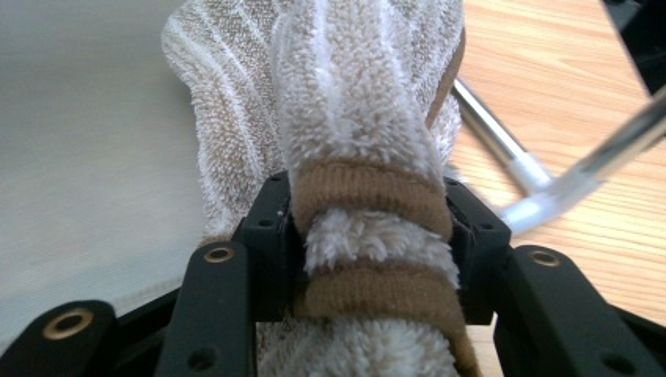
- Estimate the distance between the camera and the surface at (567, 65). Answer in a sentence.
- The depth at the surface at (567, 65) is 198 mm.
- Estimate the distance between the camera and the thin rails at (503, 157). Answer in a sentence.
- The depth at the thin rails at (503, 157) is 153 mm.
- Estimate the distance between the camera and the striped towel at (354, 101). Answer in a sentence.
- The depth at the striped towel at (354, 101) is 82 mm.
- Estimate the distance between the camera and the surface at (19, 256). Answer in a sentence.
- The depth at the surface at (19, 256) is 108 mm.
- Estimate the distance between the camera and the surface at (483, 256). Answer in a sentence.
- The depth at the surface at (483, 256) is 74 mm.
